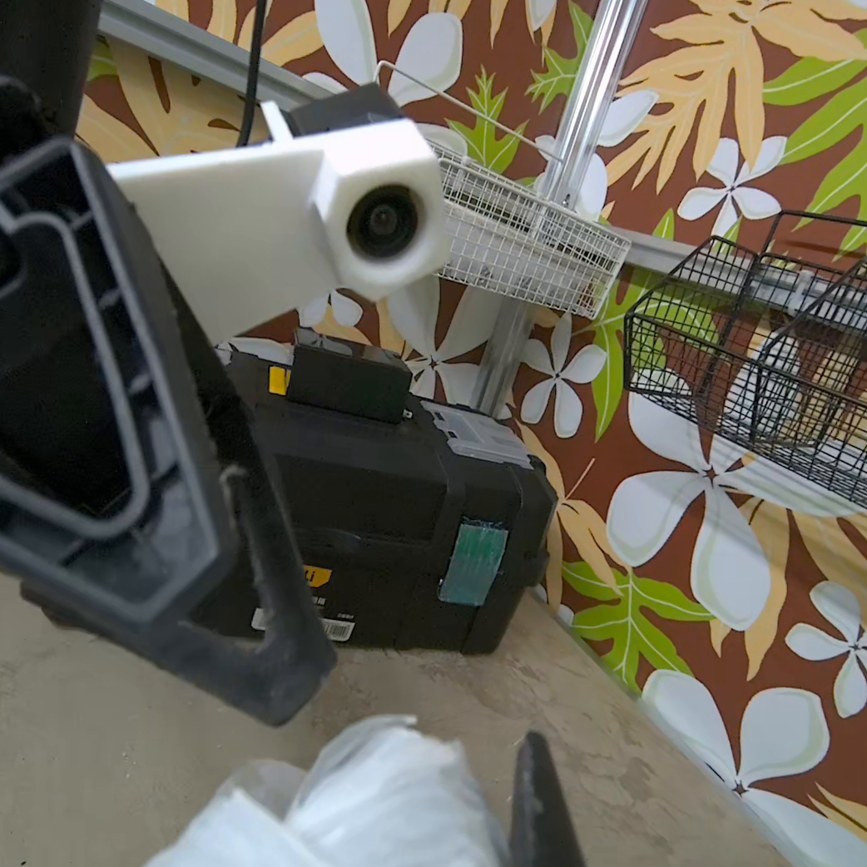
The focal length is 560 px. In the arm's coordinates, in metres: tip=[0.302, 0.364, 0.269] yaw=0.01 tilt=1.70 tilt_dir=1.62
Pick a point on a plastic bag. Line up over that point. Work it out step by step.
Plastic bag: pixel (383, 846)
Going straight down, the gripper lands: below the picture
Error right in the picture ≈ -0.010 m
Error up in the picture ≈ -0.024 m (measured parallel to the ground, though from here the point appears above the landing spot)
Picture right, in the arm's axes = (cos(yaw), sin(yaw)) = (cos(0.01), sin(0.01)) = (1.000, 0.010)
Picture up, in the arm's axes = (-sin(yaw), cos(yaw)) = (-0.010, 1.000)
Move = error right × picture right + error up × picture up = -0.010 × (1.000, 0.010) + (-0.024) × (-0.010, 1.000) = (-0.010, -0.024) m
Target = tip + move = (0.302, 0.364) + (-0.010, -0.024) = (0.292, 0.340) m
Length of the move = √((-0.010)² + (-0.024)²) = 0.026 m
Lined up before the move (within 0.02 m)? 0.026 ≥ 0.02, so no
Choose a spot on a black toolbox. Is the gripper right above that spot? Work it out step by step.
Black toolbox: pixel (423, 499)
Going straight down, the gripper lands: below the picture
Error right in the picture ≈ 0.021 m
Error up in the picture ≈ 0.347 m
Picture right, in the arm's axes = (cos(yaw), sin(yaw)) = (cos(0.01), sin(0.01)) = (1.000, 0.010)
Picture up, in the arm's axes = (-sin(yaw), cos(yaw)) = (-0.010, 1.000)
Move = error right × picture right + error up × picture up = 0.021 × (1.000, 0.010) + 0.347 × (-0.010, 1.000) = (0.018, 0.347) m
Target = tip + move = (0.302, 0.364) + (0.018, 0.347) = (0.320, 0.711) m
Length of the move = √(0.018² + 0.347²) = 0.347 m
Lined up (within 0.02 m)? 0.347 ≥ 0.02, so no
